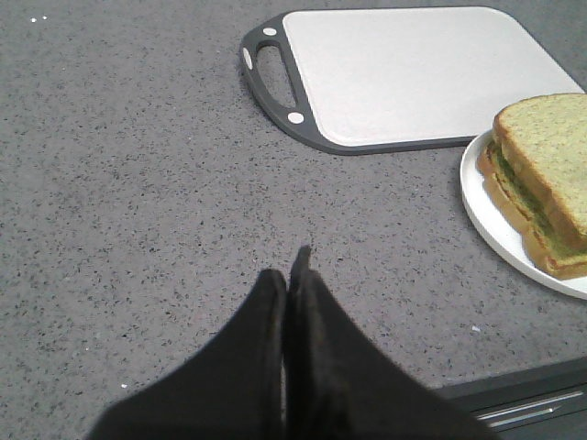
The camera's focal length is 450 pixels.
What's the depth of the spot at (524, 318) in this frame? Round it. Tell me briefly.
32 centimetres from the camera.
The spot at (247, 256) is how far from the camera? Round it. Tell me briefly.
Around 33 centimetres.
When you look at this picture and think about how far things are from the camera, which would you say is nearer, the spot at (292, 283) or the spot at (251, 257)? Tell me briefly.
That's the spot at (292, 283).
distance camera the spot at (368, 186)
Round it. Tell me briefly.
Roughly 38 centimetres from the viewpoint.
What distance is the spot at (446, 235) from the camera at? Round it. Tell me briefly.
Approximately 36 centimetres.
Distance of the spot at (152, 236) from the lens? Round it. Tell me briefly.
Somewhere near 33 centimetres.
